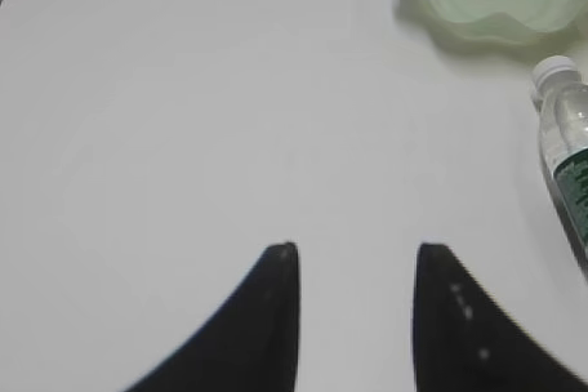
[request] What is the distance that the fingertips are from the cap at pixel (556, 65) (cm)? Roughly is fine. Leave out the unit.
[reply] 38
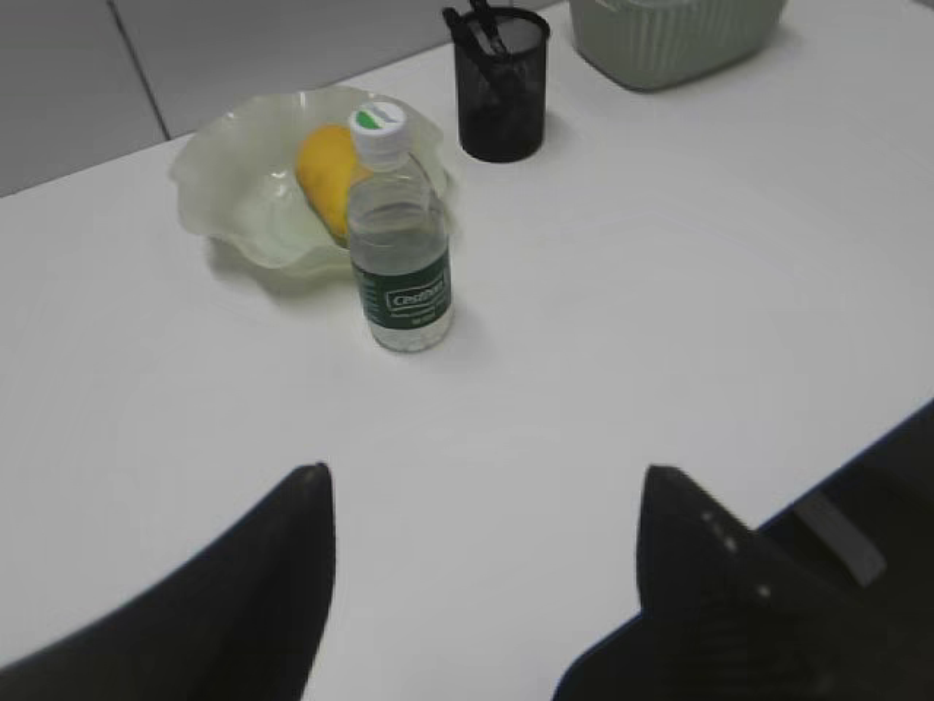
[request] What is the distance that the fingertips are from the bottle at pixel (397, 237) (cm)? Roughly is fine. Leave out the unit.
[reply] 32
